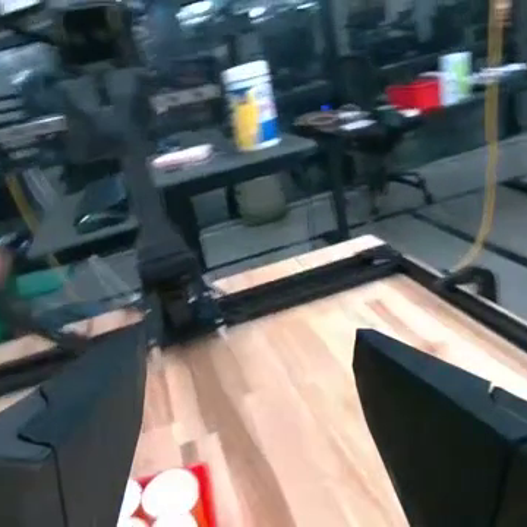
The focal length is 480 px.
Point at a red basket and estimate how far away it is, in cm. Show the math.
Pixel: (416, 95)
Edge pixels: (387, 95), (439, 95)
Apparent span = 439 - 387 = 52 px
Real span: about 25.2 cm
Distance = focal length * real span / apparent span = 480 * 25.2 / 52 = 232.6 cm
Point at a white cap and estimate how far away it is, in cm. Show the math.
Pixel: (172, 491)
Edge pixels: (142, 496), (197, 488)
Apparent span = sqrt((197 - 142)^2 + (496 - 488)^2) = 56 px
Real span: about 4.6 cm
Distance = focal length * real span / apparent span = 480 * 4.6 / 56 = 39.4 cm
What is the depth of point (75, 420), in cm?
6.5
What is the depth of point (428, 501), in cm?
7.7
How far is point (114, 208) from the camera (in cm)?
126.9
